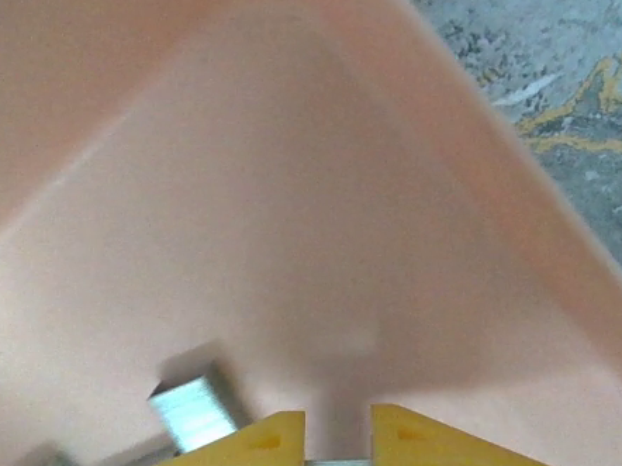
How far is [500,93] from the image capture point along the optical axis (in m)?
0.086

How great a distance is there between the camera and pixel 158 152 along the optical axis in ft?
0.310

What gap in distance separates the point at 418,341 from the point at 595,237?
3.5cm

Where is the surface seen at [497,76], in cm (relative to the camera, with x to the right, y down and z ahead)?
(2.9, -2.5, 8.5)

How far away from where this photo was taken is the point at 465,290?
9.5 cm

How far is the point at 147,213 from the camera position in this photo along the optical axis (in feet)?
0.324

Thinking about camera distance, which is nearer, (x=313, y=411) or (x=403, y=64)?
(x=403, y=64)

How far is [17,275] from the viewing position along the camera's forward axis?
4.25 inches

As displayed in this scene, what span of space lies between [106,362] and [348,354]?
4.9 cm

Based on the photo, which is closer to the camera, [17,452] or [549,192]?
[549,192]

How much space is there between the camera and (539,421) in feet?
0.332

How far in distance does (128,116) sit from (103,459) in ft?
0.244

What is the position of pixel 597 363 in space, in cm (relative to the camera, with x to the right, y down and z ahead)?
(5.1, 2.3, 9.6)

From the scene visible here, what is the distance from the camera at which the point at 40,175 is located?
0.331 ft

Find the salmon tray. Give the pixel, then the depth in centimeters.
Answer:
(303, 158), 9.2 centimeters

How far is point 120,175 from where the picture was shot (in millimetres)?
97
